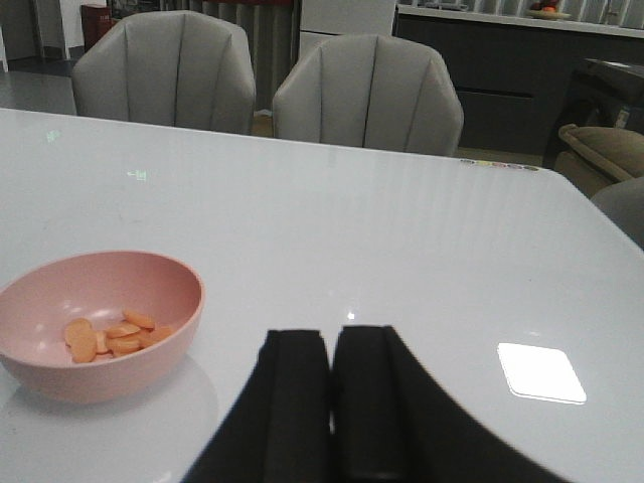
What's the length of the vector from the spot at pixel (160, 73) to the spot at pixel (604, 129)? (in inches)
52.1
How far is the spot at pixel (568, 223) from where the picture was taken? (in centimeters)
67.6
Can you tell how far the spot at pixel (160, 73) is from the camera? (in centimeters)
137.4
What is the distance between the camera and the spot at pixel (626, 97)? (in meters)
1.667
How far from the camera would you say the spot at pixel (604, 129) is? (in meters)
1.528
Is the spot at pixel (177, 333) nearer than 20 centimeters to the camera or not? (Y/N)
N
